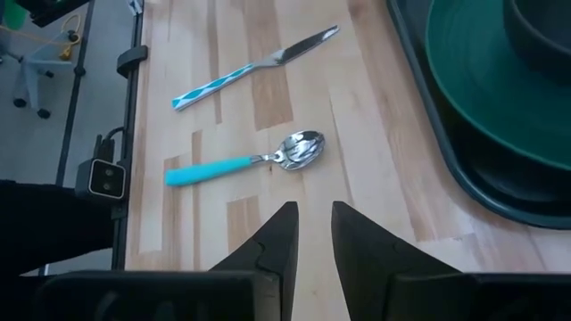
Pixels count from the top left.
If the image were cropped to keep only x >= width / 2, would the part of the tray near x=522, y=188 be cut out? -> no
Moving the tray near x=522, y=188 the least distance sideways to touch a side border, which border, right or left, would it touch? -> right
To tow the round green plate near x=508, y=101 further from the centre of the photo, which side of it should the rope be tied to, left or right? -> right
